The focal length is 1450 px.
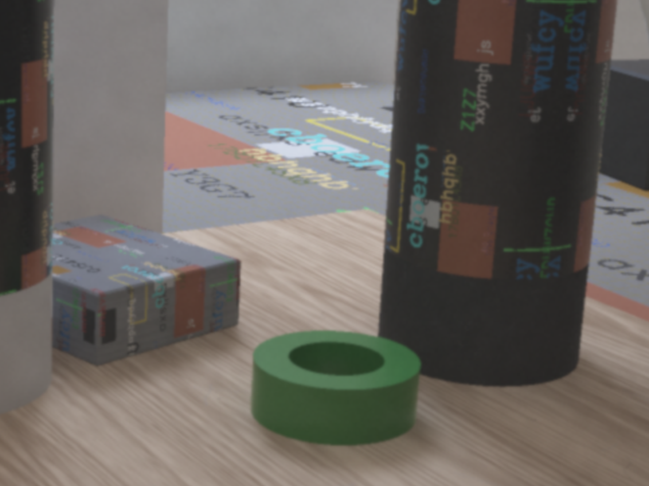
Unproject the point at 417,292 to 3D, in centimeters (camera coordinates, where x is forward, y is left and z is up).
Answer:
(51.6, -3.3, -1.7)

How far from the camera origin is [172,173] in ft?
2.634

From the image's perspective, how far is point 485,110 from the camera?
488 millimetres

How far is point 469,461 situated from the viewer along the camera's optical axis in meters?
0.451

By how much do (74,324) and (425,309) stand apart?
12.5 centimetres

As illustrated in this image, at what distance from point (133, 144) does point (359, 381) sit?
24.0 cm

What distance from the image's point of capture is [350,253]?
0.669 metres

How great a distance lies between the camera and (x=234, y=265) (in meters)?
0.552

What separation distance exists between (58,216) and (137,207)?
0.037 m

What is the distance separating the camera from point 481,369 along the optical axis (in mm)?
512

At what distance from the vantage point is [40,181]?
18.19 inches

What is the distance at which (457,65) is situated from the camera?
1.601 ft

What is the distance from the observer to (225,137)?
90.5 centimetres

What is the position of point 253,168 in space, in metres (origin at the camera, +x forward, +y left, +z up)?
(0.826, 0.041, 0.043)

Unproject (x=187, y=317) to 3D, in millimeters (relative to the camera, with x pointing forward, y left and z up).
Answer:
(539, 51, -28)
